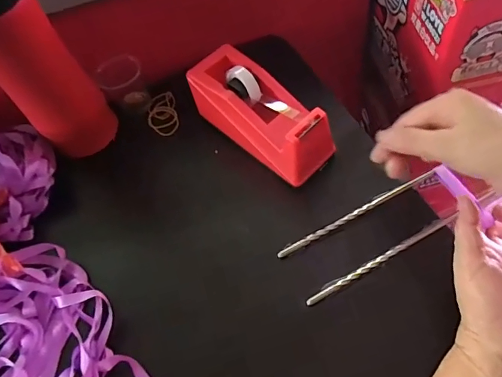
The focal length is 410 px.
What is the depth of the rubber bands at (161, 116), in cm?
47.3
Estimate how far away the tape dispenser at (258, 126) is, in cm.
40.6
